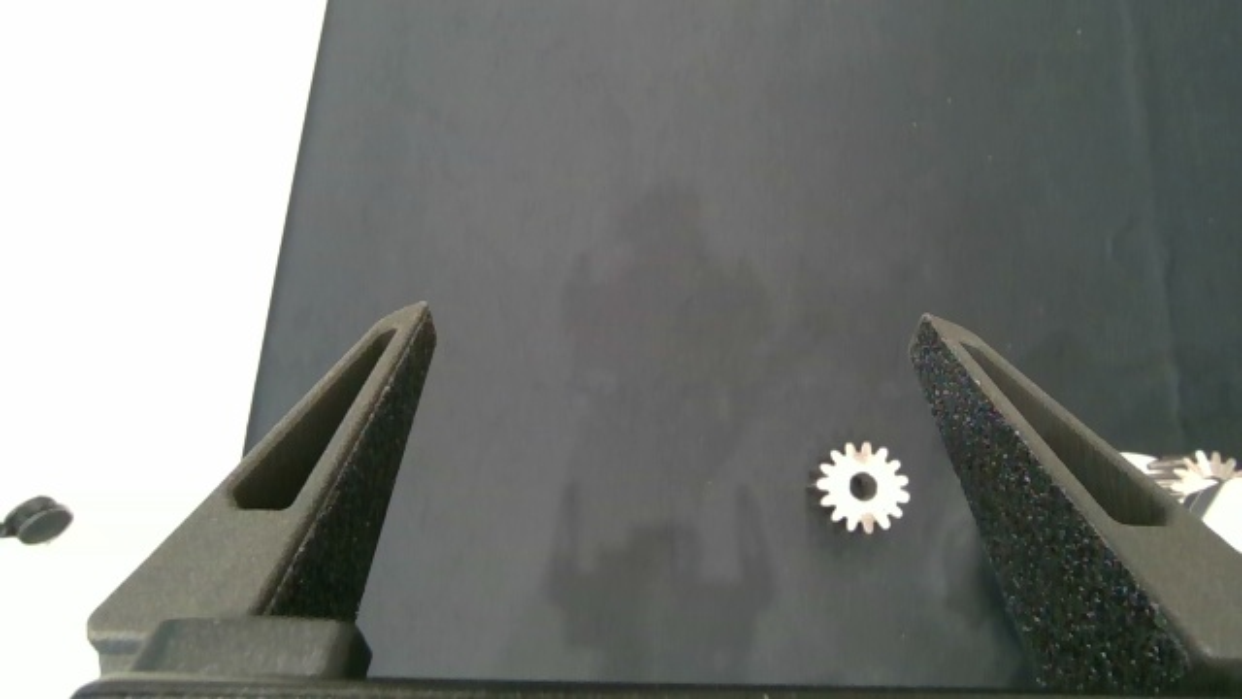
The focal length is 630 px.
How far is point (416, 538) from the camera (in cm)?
39.7
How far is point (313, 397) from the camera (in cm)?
9.3
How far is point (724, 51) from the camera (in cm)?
47.6
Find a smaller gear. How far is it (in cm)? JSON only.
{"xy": [860, 484], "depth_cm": 38.9}
